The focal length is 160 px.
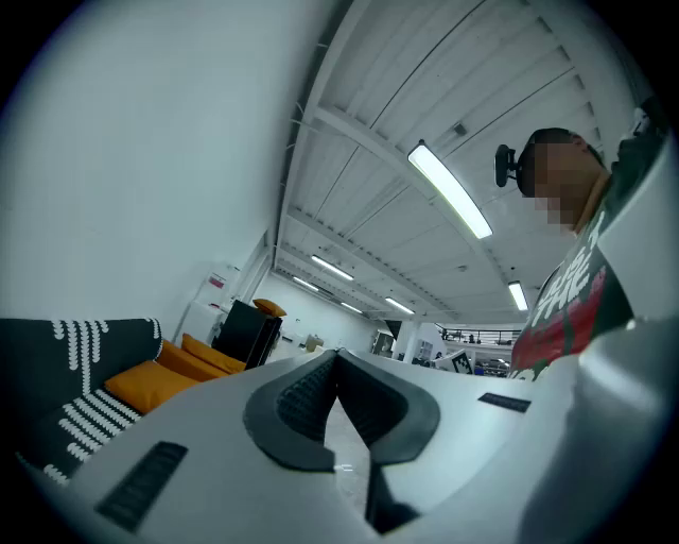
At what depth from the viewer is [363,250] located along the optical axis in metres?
3.137

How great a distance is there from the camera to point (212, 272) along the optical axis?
50.27 inches

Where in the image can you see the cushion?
(149, 384)

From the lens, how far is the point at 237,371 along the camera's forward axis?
0.876m

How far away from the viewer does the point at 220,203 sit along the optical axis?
37.34 inches

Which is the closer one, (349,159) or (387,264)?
(349,159)

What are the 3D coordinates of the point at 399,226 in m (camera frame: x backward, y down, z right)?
(-2.206, -0.678, 0.922)

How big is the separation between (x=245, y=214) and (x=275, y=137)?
78.8cm

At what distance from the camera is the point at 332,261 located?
3.993 m

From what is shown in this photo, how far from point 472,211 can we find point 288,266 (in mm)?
4166

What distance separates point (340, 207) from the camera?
2352 millimetres

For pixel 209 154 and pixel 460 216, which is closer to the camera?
pixel 209 154

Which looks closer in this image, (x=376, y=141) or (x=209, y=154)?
(x=209, y=154)

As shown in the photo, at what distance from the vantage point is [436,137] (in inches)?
39.22

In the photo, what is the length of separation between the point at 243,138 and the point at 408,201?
1785 millimetres

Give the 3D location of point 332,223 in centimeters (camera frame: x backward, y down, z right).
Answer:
(-278.3, -88.3, -6.5)

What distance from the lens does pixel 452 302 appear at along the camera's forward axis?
3499mm

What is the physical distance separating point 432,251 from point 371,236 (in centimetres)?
102.6
